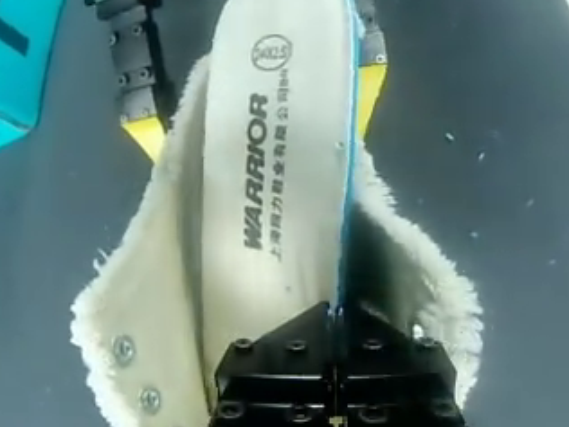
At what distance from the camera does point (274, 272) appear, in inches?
approximately 4.6 inches
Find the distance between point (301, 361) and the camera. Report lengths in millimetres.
approximately 84 millimetres
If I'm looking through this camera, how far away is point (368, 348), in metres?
approximately 0.086 metres
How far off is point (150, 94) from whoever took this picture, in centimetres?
approximately 15.1 centimetres
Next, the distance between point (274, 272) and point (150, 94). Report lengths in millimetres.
approximately 93 millimetres
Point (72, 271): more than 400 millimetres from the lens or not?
no
